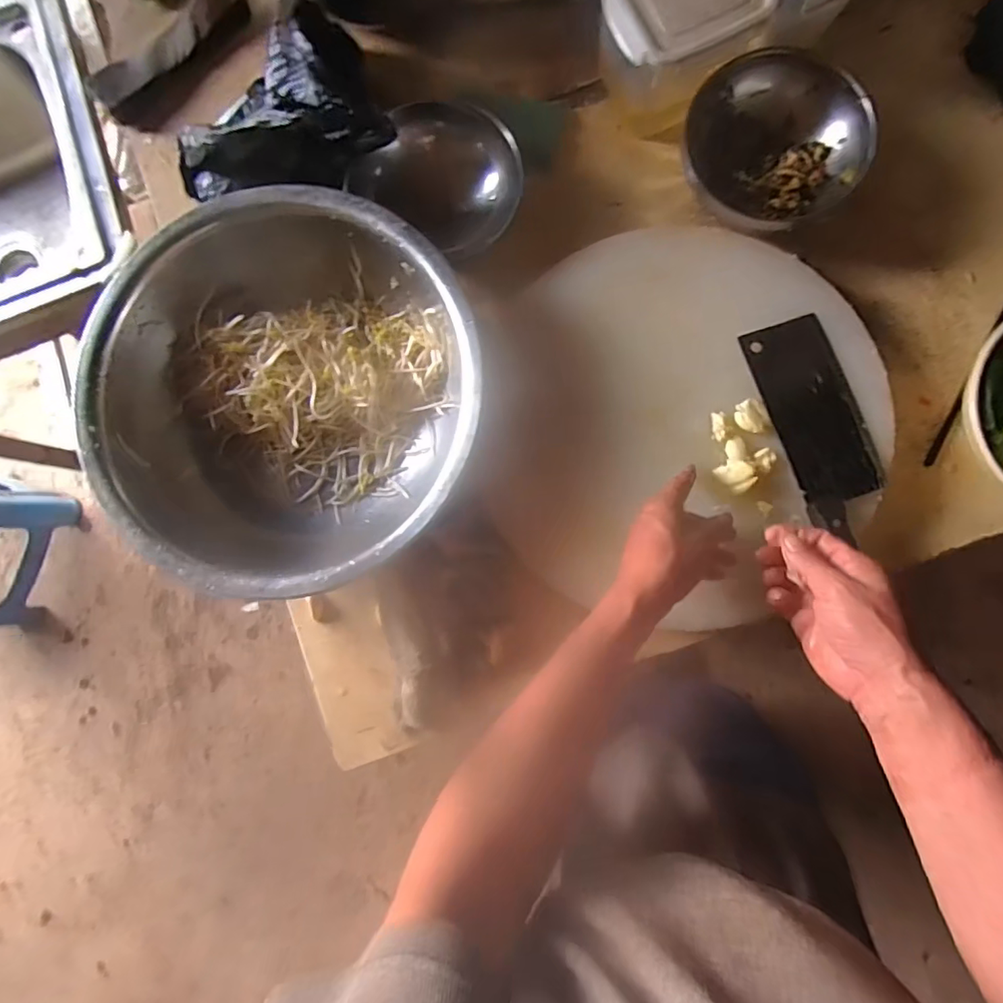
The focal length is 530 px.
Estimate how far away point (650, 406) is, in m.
0.482
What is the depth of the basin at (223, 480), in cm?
52.8
